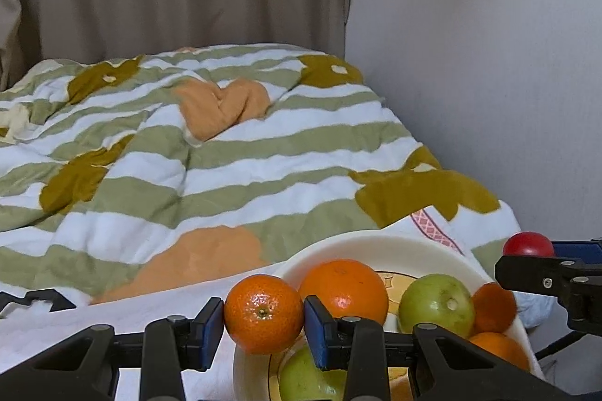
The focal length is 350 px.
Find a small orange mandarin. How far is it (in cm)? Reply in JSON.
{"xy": [263, 314], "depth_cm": 13.6}
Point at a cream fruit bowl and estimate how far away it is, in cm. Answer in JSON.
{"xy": [363, 242], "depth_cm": 24.0}
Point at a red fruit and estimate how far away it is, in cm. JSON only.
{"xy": [528, 245], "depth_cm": 14.3}
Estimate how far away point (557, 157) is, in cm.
47.0
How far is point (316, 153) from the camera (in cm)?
64.6
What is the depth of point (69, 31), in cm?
91.0
